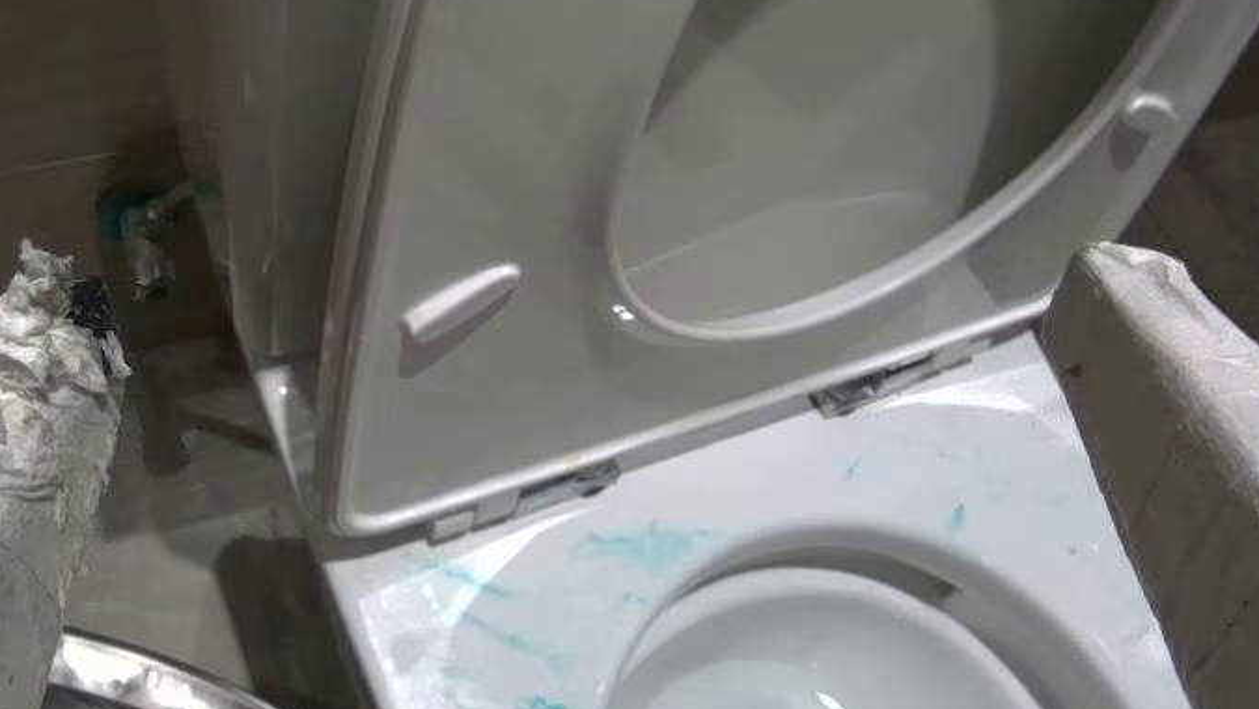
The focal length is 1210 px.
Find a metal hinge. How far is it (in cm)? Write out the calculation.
Location: (502, 508)
Endpoints: (429, 530), (620, 471)
Span in the image = √((620 − 429)² + (530 − 471)²) = 200 px
Physical span ≈ 10.0 cm
Depth = focal length × physical span ÷ span in the image = 1210 × 10.0 ÷ 200 = 60.5 cm
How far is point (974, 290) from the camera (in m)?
0.622
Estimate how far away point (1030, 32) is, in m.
0.479
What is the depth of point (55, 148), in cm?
82.1
